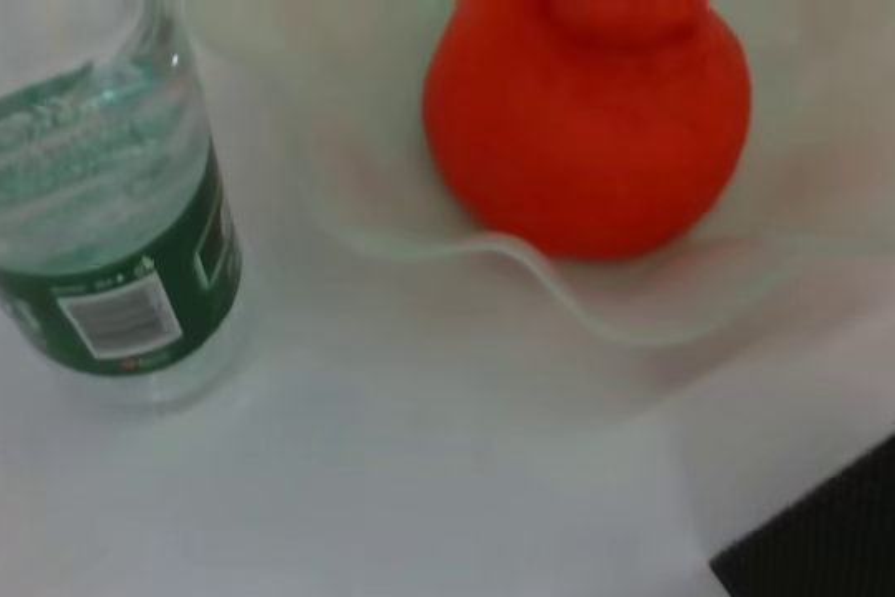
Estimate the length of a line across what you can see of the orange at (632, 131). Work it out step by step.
True span: about 8.5 cm
Endpoints: (425, 131), (748, 131)
Apparent span = 748 - 425 = 323 px
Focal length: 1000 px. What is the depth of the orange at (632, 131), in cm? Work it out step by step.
Depth = focal length * true span / apparent span = 1000 * 8.5 / 323 = 26.3 cm
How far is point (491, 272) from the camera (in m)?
0.287
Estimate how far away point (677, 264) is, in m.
0.287
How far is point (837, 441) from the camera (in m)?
0.269
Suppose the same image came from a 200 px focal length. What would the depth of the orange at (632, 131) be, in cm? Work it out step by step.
Depth = focal length * true span / apparent span = 200 * 8.5 / 323 = 5.3 cm
